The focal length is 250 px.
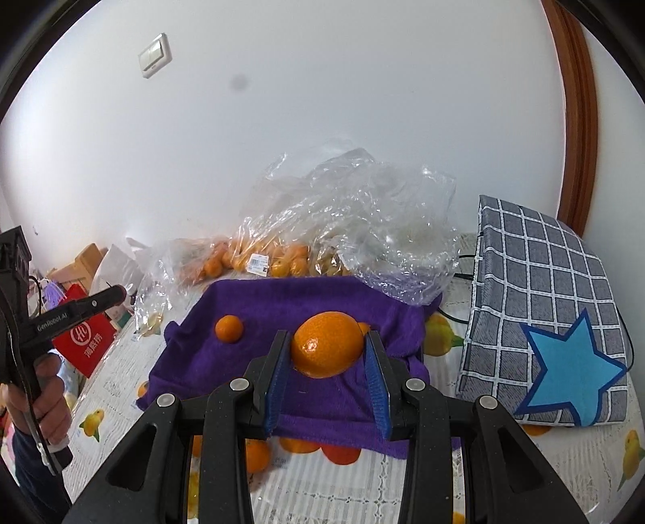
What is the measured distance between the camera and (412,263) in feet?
1.032

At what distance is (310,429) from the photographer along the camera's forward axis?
0.625 feet

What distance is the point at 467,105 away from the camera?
294 millimetres

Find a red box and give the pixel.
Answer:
[86, 341]

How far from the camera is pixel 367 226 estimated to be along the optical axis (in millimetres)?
361

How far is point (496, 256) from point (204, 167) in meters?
0.554

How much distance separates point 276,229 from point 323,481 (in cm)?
41.1

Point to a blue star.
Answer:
(570, 369)

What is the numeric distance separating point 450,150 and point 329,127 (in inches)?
8.40

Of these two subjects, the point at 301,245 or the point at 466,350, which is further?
the point at 301,245

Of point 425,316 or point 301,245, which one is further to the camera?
point 301,245

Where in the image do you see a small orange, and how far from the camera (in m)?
(228, 329), 0.317 m

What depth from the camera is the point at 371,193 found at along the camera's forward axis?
0.344 metres

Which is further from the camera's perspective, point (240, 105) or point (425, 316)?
point (240, 105)

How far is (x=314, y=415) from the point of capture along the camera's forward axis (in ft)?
0.730

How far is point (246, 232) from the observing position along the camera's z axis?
48.1 cm

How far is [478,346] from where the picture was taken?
22.3cm

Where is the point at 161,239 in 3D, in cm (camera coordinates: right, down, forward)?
(-48.8, -10.4, 61.1)

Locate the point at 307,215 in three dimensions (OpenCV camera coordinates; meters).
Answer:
(-0.035, -0.106, 0.435)

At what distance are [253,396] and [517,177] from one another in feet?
1.731
